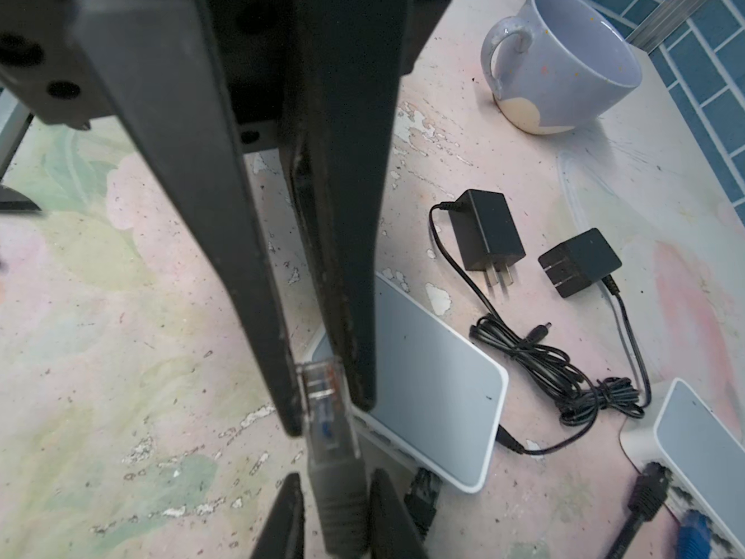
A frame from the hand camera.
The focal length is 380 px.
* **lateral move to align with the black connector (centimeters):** right 4.5
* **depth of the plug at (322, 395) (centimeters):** 8.8
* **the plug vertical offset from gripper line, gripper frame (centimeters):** up 2.4
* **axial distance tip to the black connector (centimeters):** 5.6
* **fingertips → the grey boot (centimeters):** 0.7
